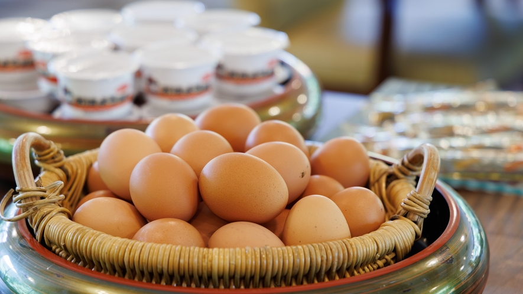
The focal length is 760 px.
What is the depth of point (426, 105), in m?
0.770
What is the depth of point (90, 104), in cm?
62.7
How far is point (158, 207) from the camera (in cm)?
42.7
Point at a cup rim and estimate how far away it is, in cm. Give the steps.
Pixel: (247, 41)
Opposite edges: (201, 42), (288, 40)
Span in pixels = √((288 - 201)² + (42 - 40)²) = 87 px
Physical span ≈ 8.6 cm
Distance from the camera = focal length × physical span / span in pixels = 760 × 8.6 / 87 = 75.1 cm
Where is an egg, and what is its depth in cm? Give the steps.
Pixel: (243, 189)
Opposite edges: (200, 175), (286, 202)
Span in pixels = √((286 - 200)² + (202 - 175)²) = 90 px
Physical span ≈ 5.0 cm
Distance from the camera = focal length × physical span / span in pixels = 760 × 5.0 / 90 = 42.2 cm
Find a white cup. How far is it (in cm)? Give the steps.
Pixel: (247, 59)
Opposite edges: (216, 81), (285, 33)
Span in pixels = √((285 - 216)² + (81 - 33)²) = 84 px
Physical span ≈ 7.8 cm
Distance from the camera = focal length × physical span / span in pixels = 760 × 7.8 / 84 = 70.6 cm
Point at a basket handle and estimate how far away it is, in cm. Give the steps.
Pixel: (424, 185)
Opposite edges: (412, 221), (427, 143)
Span in pixels = √((427 - 412)² + (221 - 143)²) = 79 px
Physical span ≈ 4.5 cm
Distance from the camera = focal length × physical span / span in pixels = 760 × 4.5 / 79 = 43.3 cm
